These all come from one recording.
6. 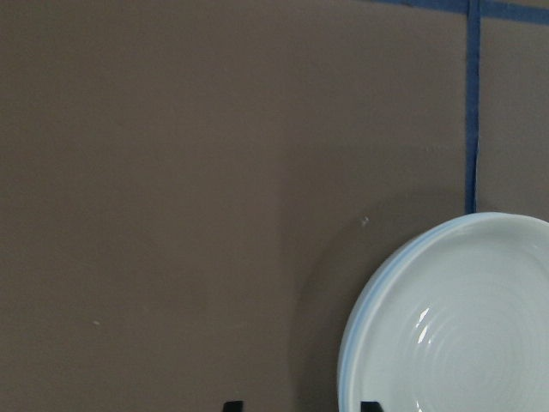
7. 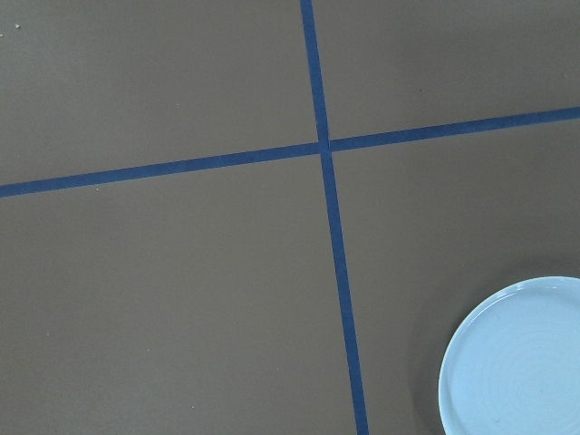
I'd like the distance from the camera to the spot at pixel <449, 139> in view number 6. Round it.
27 centimeters.
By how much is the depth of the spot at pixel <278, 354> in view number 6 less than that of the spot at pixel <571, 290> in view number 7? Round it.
11 centimeters.
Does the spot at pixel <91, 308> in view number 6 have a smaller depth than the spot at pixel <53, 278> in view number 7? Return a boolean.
True
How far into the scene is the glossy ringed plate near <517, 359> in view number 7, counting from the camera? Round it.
36 centimeters.
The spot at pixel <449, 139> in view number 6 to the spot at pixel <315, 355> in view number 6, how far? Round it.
17 centimeters.
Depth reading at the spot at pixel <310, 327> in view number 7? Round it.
37 centimeters.
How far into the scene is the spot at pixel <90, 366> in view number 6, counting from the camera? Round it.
22 centimeters.
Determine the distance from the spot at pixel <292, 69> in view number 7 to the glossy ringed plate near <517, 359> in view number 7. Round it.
31 centimeters.
